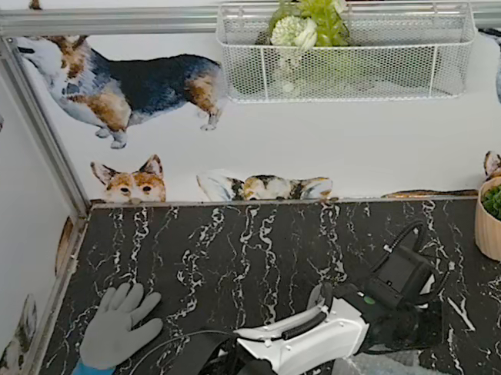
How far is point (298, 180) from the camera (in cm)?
125.6
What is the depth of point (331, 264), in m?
1.14
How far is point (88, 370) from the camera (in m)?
0.97
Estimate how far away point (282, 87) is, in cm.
91.0
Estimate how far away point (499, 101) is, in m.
1.11
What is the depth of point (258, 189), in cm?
127.3
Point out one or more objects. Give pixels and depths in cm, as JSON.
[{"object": "artificial fern with flower", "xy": [319, 21], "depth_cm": 84.1}, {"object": "grey work glove", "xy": [121, 325], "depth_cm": 103.0}]
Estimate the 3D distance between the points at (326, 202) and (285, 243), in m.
0.15
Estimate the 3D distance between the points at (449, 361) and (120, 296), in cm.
60.8
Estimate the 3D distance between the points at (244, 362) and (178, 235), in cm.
68.8
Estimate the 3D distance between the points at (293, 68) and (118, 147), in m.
0.47
